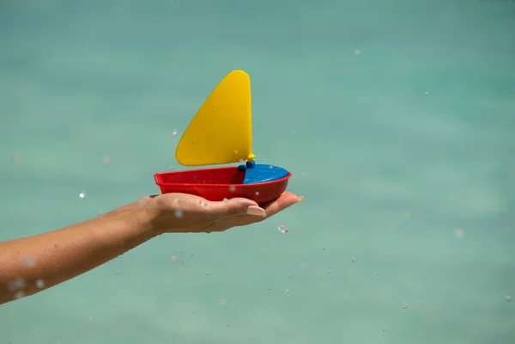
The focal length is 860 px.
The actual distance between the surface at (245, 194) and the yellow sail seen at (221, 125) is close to 106 millimeters.
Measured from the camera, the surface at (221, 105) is 970 millimeters away.
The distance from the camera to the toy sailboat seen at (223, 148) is 978 millimeters.
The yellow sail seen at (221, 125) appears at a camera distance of 973 millimeters.
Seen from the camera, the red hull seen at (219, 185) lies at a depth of 899 millimeters.
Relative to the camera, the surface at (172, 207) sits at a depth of 868 millimeters.
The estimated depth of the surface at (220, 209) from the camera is 876 millimeters.
